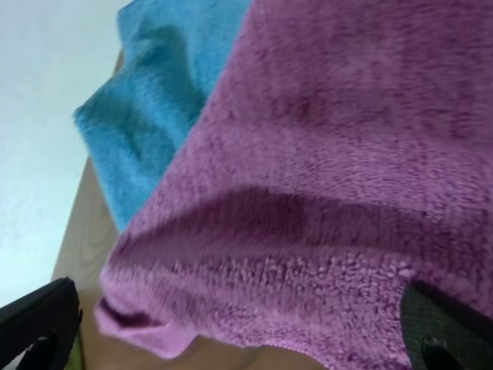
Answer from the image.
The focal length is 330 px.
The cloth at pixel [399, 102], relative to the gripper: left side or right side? Right for the cloth at pixel [399, 102].
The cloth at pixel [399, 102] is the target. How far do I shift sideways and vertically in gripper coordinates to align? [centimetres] You'd move 5.1 centimetres to the right and 5.1 centimetres up.
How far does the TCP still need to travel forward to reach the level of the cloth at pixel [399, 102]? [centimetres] About 3.4 centimetres.
